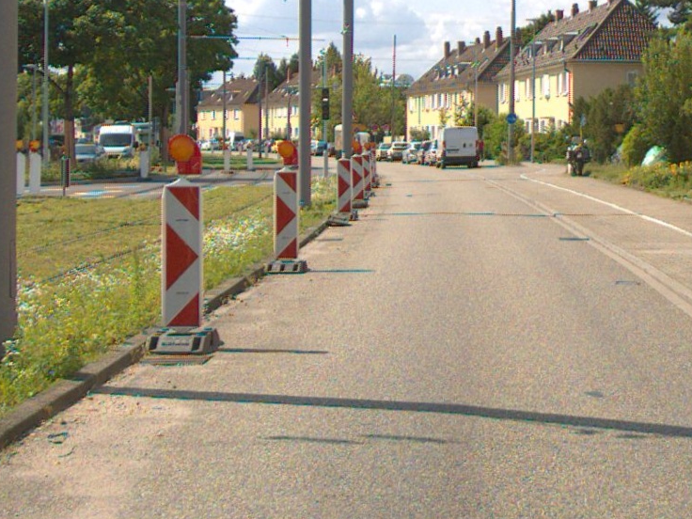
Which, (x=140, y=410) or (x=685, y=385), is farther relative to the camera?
(x=685, y=385)

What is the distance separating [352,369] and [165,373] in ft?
3.91

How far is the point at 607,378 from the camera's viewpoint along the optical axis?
9516 millimetres

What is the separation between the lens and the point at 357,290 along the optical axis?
15.4 metres

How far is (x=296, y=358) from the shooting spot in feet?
34.9

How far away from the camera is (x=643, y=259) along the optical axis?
18.6m

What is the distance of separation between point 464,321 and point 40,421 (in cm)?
482

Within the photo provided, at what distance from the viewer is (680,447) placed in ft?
24.4

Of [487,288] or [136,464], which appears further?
[487,288]

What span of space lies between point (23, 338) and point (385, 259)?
9843 mm

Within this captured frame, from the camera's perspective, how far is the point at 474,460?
7.11 metres

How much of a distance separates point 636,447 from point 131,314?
5.69 meters

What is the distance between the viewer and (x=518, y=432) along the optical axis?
25.5 ft

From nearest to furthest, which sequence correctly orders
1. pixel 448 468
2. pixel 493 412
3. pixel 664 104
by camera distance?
pixel 448 468
pixel 493 412
pixel 664 104

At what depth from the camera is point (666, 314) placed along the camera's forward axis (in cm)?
1307

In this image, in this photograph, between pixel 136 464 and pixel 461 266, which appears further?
pixel 461 266

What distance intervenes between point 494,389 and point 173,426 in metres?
1.98

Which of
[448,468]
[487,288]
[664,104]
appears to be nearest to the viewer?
[448,468]

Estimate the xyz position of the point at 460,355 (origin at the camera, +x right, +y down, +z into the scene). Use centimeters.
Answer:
(78, 63, 1040)

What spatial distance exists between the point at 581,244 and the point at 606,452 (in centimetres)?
1408

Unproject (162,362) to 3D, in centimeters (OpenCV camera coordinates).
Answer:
(-127, 68, 1084)

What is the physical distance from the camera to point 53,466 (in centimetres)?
720

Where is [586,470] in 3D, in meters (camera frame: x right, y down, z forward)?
(1.08, 0.91, 6.87)
